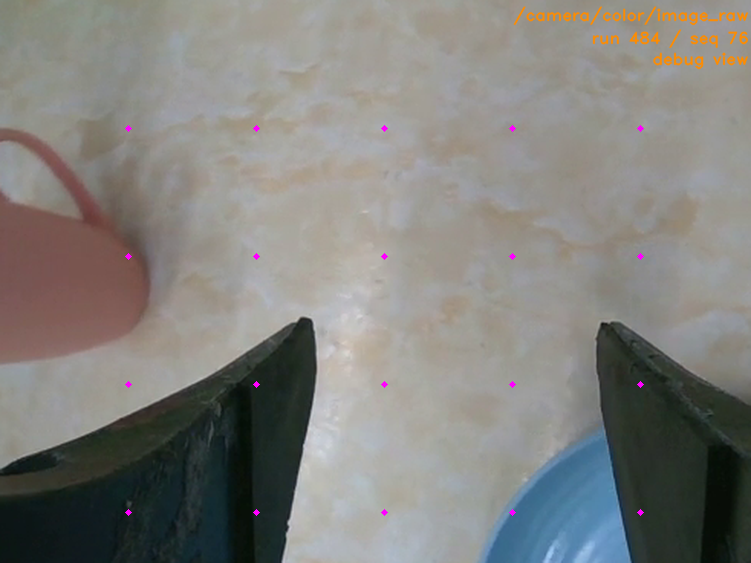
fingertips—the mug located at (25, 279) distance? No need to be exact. approximately 25 cm
